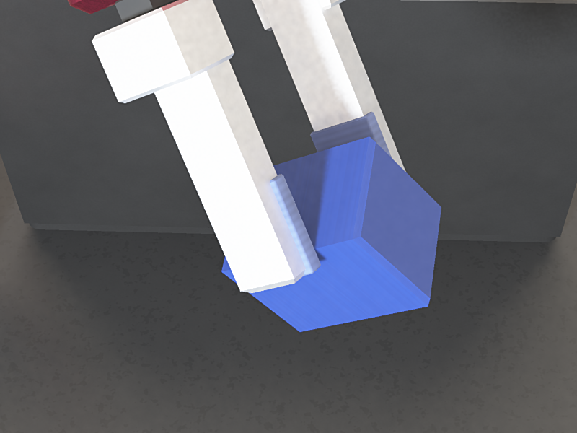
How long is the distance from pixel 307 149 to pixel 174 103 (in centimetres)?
40.8

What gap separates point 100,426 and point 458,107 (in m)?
0.271

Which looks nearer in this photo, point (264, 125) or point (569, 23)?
point (569, 23)

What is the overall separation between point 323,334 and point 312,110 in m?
0.383

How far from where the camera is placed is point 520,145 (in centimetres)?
72.7

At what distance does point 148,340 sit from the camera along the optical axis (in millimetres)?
756

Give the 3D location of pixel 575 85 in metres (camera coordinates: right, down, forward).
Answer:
(0.156, -0.071, 0.680)

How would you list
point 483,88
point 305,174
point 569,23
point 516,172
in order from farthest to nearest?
point 516,172 → point 483,88 → point 569,23 → point 305,174

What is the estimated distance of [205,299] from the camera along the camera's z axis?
0.779 metres

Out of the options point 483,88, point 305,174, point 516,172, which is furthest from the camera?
point 516,172

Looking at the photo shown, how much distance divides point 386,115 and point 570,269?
0.176 metres

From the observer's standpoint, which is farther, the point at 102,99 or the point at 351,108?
the point at 102,99

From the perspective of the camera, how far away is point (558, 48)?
65.6 cm

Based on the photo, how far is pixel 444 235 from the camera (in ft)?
2.656

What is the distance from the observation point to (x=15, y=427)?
2.330 ft

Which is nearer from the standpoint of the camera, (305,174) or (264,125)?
(305,174)

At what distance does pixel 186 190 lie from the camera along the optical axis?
30.67 inches

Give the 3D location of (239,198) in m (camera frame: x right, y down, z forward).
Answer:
(-0.013, -0.005, 0.334)

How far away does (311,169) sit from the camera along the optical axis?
1.189ft

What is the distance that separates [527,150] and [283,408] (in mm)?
207

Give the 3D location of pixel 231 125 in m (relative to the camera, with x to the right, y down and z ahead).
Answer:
(-0.015, -0.024, 0.328)

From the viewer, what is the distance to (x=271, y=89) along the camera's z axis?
69.4 centimetres

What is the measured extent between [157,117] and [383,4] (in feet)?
0.520
